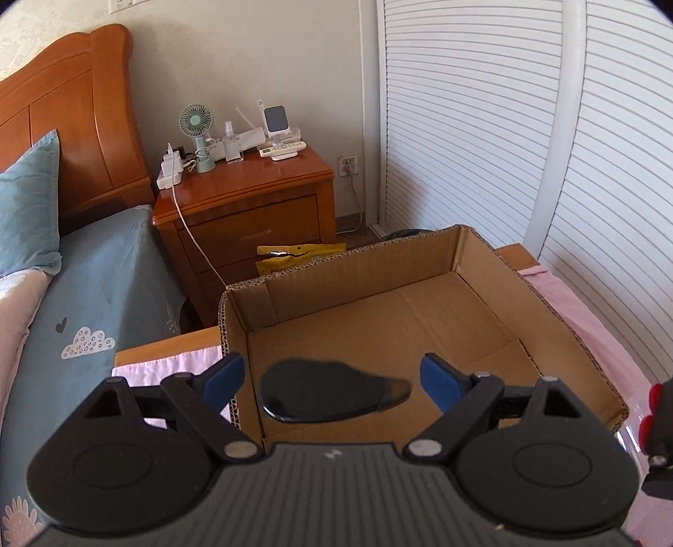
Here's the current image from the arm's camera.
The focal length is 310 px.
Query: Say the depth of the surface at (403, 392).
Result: 24.0 centimetres.
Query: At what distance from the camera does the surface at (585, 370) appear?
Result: 17.4 centimetres.
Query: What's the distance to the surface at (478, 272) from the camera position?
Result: 30.1 centimetres.
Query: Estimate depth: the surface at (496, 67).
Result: 49.5 centimetres.
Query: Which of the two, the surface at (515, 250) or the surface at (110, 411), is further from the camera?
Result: The surface at (515, 250).
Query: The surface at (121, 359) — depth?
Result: 29.4 centimetres.
